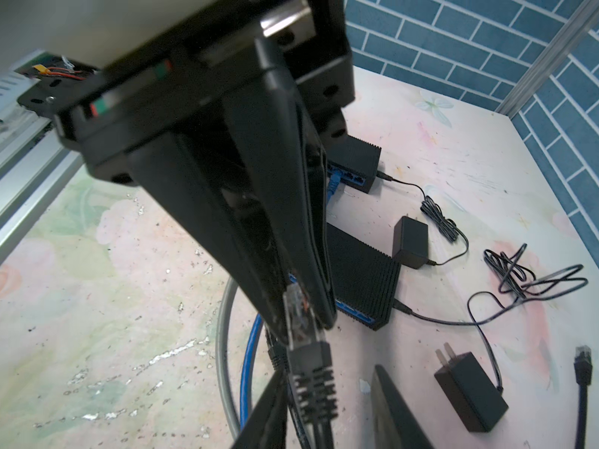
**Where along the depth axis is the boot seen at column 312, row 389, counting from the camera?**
7.7 cm.

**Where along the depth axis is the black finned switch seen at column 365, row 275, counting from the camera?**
24.0 cm.

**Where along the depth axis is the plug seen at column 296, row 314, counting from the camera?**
9.3 cm.

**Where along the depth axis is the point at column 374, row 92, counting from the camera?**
50.4 cm.

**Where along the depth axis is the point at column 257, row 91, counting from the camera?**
7.3 cm.

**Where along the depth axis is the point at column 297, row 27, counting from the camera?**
8.0 cm.

